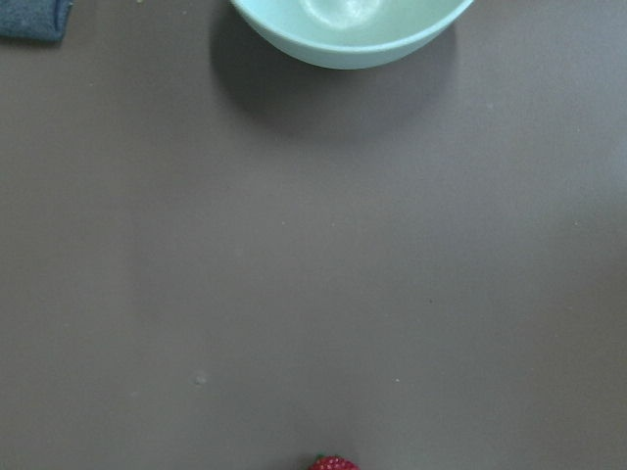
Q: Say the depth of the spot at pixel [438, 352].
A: Approximately 23.2 cm.
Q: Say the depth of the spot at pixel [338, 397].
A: Approximately 23.0 cm.
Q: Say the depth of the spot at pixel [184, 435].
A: Approximately 22.9 cm.
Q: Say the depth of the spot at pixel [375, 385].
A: Approximately 23.1 cm.
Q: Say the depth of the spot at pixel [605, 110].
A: Approximately 24.4 cm.
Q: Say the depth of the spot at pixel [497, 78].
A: Approximately 24.6 cm.
